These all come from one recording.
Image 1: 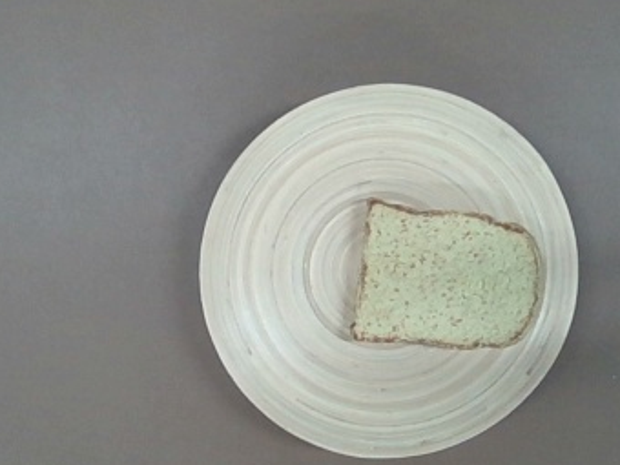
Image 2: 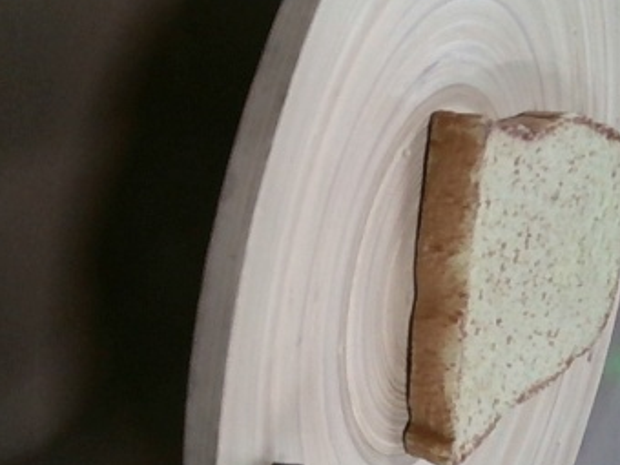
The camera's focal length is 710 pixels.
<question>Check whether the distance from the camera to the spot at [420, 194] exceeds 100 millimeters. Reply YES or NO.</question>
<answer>YES</answer>
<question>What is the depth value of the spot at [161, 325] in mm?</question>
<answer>170 millimeters</answer>
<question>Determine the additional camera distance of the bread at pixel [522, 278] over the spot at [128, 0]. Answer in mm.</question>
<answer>98 millimeters</answer>
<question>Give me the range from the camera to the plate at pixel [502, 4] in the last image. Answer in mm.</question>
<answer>235 millimeters</answer>
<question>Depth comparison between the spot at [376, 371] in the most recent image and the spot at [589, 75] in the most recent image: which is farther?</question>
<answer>The spot at [589, 75] in the most recent image</answer>
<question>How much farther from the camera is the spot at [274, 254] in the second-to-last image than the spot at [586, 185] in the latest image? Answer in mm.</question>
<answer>309 millimeters</answer>
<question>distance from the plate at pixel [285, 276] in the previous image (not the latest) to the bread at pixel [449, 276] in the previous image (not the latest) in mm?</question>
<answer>135 millimeters</answer>
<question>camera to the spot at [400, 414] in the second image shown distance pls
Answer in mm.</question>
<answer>237 millimeters</answer>
